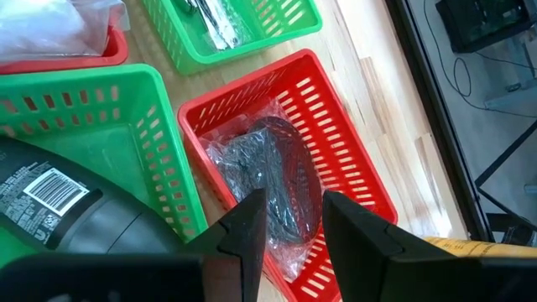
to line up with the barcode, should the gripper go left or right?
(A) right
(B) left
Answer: (B) left
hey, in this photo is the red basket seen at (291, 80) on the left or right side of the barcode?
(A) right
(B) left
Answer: (A) right
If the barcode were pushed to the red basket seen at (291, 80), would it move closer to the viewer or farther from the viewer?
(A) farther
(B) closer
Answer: (A) farther
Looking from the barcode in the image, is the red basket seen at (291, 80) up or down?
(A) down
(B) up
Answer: (B) up
